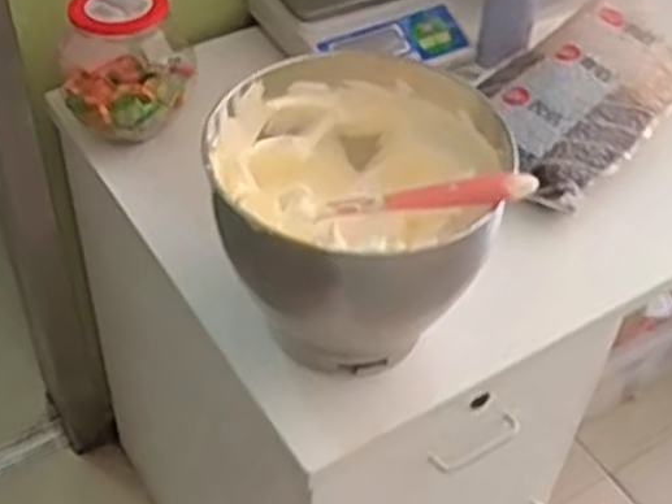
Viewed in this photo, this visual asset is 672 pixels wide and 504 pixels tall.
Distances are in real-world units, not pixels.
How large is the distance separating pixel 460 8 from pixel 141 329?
2.480ft

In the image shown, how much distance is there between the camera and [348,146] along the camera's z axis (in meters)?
0.926

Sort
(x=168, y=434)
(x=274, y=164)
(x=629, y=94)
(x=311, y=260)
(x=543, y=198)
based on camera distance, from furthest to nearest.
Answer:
1. (x=168, y=434)
2. (x=629, y=94)
3. (x=543, y=198)
4. (x=274, y=164)
5. (x=311, y=260)

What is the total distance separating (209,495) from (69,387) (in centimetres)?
33.2

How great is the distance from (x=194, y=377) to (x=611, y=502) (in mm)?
766

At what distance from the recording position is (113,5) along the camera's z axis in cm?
100.9

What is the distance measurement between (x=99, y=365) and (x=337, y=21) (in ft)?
2.672

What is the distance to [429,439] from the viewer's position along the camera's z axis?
91.0cm

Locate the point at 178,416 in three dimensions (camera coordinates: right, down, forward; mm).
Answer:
(-263, 274, 1603)

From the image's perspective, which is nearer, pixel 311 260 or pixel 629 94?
pixel 311 260

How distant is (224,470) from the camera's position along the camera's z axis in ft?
5.135

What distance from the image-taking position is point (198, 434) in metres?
1.584

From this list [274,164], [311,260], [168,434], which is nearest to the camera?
[311,260]

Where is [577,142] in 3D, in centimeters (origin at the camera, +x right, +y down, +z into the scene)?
(26.0, -11.9, 103.8)

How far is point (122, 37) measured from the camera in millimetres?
1010

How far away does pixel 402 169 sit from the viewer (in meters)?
0.874

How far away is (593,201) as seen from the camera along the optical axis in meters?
1.017

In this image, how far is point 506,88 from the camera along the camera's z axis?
108.3 centimetres

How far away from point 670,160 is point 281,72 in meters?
0.492

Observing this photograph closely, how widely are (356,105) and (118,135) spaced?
0.963ft

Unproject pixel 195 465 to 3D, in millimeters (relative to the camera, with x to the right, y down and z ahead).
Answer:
(-233, 353, 1590)

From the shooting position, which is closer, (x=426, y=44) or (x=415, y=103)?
(x=415, y=103)

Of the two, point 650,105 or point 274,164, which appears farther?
point 650,105
